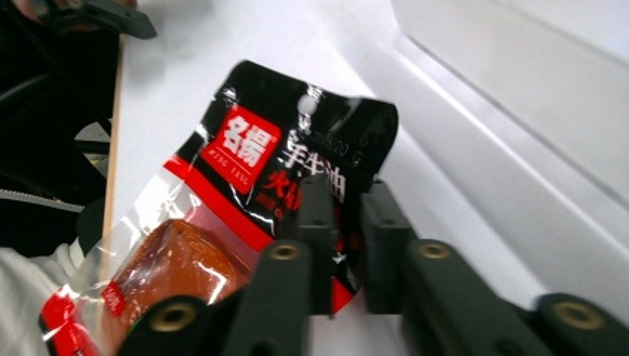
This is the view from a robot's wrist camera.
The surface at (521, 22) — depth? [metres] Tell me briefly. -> Estimated at 0.152 m.
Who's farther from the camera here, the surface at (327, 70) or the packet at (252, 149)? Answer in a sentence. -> The surface at (327, 70) is more distant.
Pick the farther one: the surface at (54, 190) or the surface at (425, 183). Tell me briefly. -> the surface at (54, 190)
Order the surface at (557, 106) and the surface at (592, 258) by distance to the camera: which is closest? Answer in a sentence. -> That's the surface at (592, 258).
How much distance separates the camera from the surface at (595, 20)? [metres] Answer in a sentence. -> Its depth is about 0.133 m.
